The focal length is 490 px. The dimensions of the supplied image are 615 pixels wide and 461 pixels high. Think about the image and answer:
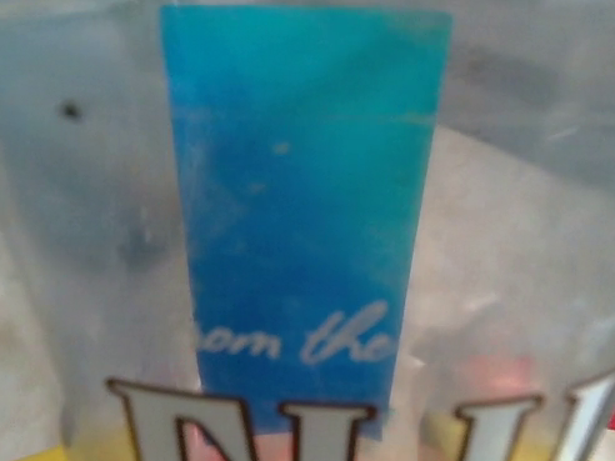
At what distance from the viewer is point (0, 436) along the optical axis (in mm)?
385

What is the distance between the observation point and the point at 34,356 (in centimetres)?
44.0

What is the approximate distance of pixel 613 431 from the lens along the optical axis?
0.402 metres

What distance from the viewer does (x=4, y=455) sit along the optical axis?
375mm
